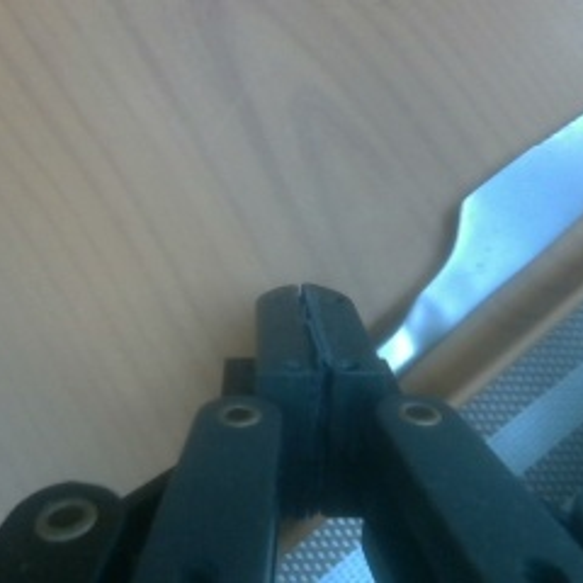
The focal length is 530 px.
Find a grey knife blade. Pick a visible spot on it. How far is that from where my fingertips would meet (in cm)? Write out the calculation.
Where the fingertips would meet: pixel (293, 332), depth: about 11.2 cm
Grey knife blade: pixel (542, 190), depth: about 12.9 cm
Ahead = object depth - fingertip depth = 12.9 - 11.2 = 1.7 cm
Right of the fingertips: about 6.3 cm
Down from the fingertips: about -3.4 cm
Straight-line distance = sqrt(ahead^2 + right^2 + down^2) = sqrt(1.7^2 + 6.3^2 + (-3.4)^2) = 7.4 cm
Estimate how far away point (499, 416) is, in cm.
12.2
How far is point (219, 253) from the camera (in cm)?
11.8
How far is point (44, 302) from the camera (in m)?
0.112
